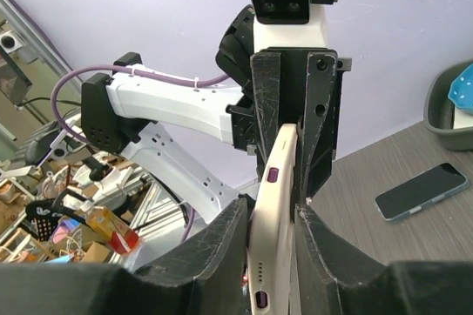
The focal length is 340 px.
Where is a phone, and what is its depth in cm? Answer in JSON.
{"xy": [442, 182], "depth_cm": 58.3}
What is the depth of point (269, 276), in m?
0.150
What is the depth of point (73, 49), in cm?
74.9
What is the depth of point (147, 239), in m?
0.995
